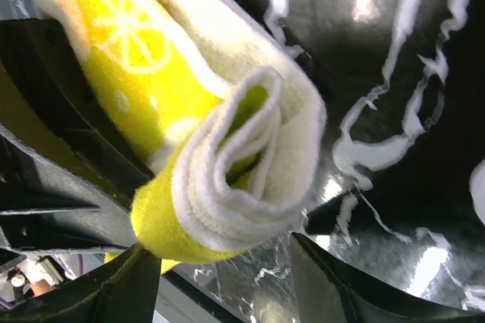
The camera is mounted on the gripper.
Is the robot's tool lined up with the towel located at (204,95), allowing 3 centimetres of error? No
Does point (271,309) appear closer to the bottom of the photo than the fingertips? Yes
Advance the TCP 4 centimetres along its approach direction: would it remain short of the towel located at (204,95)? No
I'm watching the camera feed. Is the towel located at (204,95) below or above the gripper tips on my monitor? Above
